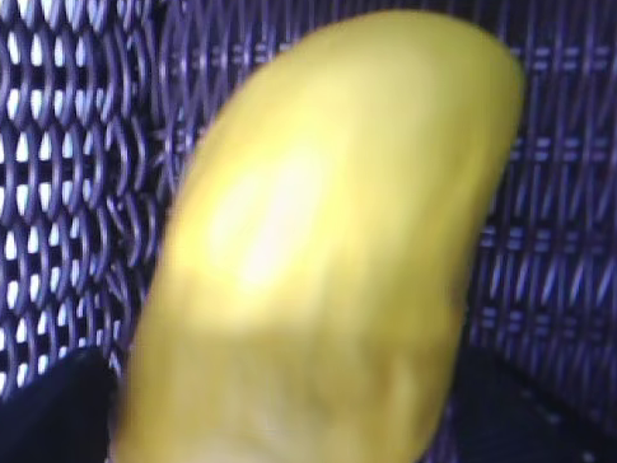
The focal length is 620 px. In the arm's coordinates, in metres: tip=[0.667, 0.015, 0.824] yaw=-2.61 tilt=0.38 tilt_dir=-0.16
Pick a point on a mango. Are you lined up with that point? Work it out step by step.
Mango: at (317, 284)
Spot straight below the gripper: (281, 396)
Error right in the picture ≈ 0.010 m
Error up in the picture ≈ 0.025 m
Picture right, in the arm's axes = (cos(yaw), sin(yaw)) = (cos(-2.61), sin(-2.61)) = (-0.862, -0.507)
Picture up, in the arm's axes = (-sin(yaw), cos(yaw)) = (0.507, -0.862)
Move = error right × picture right + error up × picture up = 0.010 × (-0.862, -0.507) + 0.025 × (0.507, -0.862) = (0.004, -0.027) m
Target = tip + move = (0.667, 0.015) + (0.004, -0.027) = (0.671, -0.012) m
Distance to move = √(0.004² + (-0.027)²) = 0.027 m
Lined up (within 0.02 m)? 0.027 ≥ 0.02, so no
